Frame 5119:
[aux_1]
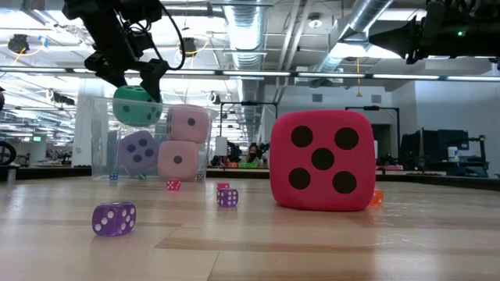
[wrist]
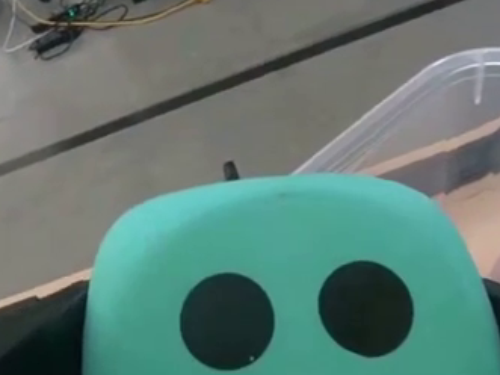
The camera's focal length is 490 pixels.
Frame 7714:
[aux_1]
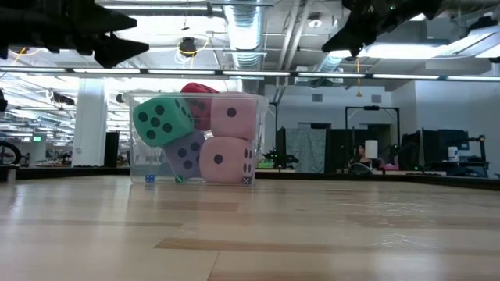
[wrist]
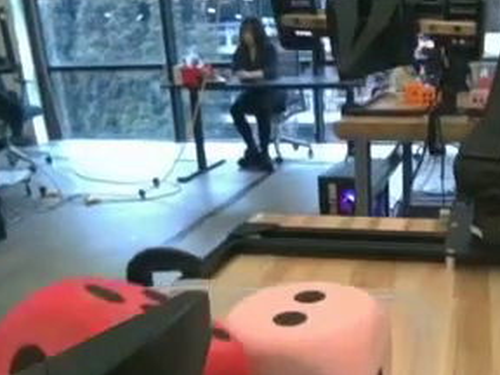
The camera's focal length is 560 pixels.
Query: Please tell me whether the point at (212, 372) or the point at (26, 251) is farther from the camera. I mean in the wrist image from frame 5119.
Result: point at (26, 251)
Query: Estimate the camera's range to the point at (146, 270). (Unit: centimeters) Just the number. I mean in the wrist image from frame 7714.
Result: 75.8
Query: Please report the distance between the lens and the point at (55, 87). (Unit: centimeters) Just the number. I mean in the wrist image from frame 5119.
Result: 224.1
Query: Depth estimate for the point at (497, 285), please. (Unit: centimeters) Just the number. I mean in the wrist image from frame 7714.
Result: 64.0
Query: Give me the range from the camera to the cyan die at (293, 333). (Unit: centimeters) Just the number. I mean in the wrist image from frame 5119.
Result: 8.4
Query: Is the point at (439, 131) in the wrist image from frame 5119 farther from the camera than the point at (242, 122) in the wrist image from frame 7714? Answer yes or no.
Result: no
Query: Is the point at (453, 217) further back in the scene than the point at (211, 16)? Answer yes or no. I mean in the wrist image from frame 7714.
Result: no
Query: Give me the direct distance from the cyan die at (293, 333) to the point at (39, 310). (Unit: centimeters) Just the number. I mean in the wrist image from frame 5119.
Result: 4.6
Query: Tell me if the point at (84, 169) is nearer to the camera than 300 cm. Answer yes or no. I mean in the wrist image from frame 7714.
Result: no
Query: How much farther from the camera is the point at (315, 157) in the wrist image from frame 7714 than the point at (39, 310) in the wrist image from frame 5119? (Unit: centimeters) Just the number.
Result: 496.1
